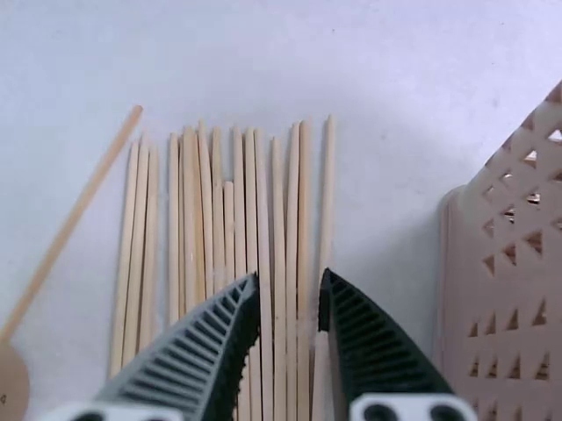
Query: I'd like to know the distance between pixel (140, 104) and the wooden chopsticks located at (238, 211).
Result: 8.5 cm
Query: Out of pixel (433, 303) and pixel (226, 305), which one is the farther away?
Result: Pixel (433, 303)
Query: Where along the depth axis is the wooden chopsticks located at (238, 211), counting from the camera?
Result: 22.2 cm
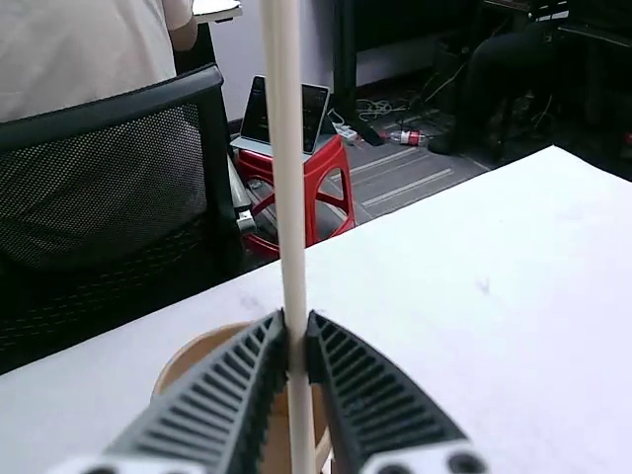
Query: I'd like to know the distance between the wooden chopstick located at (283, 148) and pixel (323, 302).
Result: 33.9 cm
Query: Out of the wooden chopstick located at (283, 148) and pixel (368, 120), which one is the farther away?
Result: Pixel (368, 120)
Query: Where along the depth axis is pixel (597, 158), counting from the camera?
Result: 162.4 cm
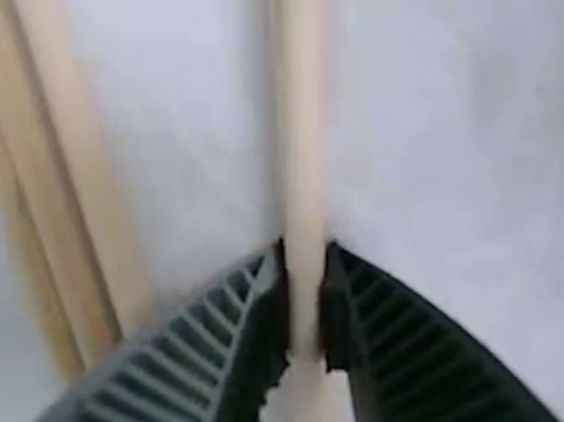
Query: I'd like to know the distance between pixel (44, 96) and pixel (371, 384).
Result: 6.8 cm
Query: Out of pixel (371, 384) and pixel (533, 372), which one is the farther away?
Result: Pixel (533, 372)
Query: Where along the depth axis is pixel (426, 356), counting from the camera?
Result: 10.6 cm
